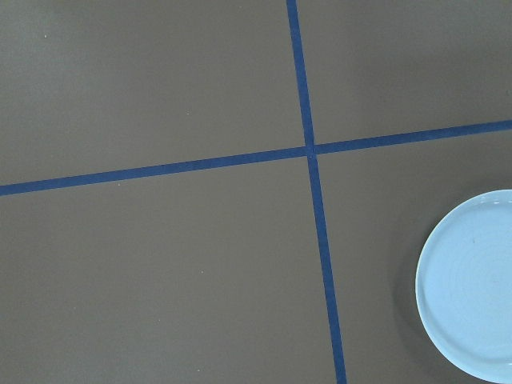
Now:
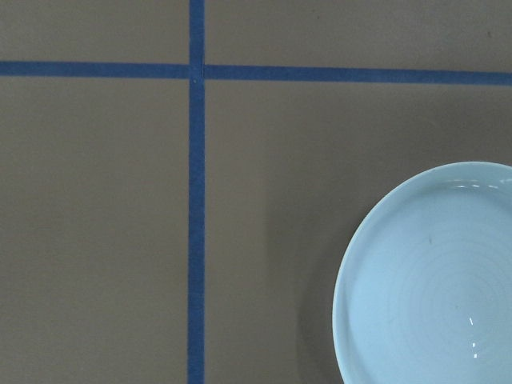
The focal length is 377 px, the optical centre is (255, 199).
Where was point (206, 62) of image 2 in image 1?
[316, 143]
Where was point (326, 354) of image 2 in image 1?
[412, 317]
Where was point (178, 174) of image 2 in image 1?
[308, 217]
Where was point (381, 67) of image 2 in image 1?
[431, 128]
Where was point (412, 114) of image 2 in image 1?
[455, 157]
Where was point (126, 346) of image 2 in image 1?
[292, 322]
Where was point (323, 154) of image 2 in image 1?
[398, 192]
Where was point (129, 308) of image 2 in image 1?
[290, 300]
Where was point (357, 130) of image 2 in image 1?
[419, 173]
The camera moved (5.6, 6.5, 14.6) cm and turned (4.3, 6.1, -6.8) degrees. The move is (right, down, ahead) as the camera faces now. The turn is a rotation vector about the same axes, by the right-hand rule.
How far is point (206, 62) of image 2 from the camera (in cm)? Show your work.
Match in image 1: (316, 143)
Lens distortion: small
Corrected for the turn = (316, 143) rotated by (-4.3, -6.1, 6.8) degrees = (280, 177)
Shift in y = 177 - 62 = 115 px
Pixels from centre = 177 - 199 = -22 px
Depth = (focal length · move down - pixels from centre · move ahead) / shift = (377 · 6.5 - (-22) · 14.6) / 115 = (2450.5 - (-321.2)) / 115 = 2771.7 / 115 = 24.1 cm
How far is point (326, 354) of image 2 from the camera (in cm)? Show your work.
Match in image 1: (412, 317)
Lens distortion: small
Corrected for the turn = (412, 317) rotated by (-4.3, -6.1, 6.8) degrees = (354, 359)
Shift in x = 354 - 326 = 28 px
Pixels from centre = 354 - 255 = 99 px
Depth = (focal length · move right - pixels from centre · move ahead) / shift = (377 · 5.6 - 99 · 14.6) / 28 = (2111.2 - 1445.4) / 28 = 665.8 / 28 = 23.8 cm
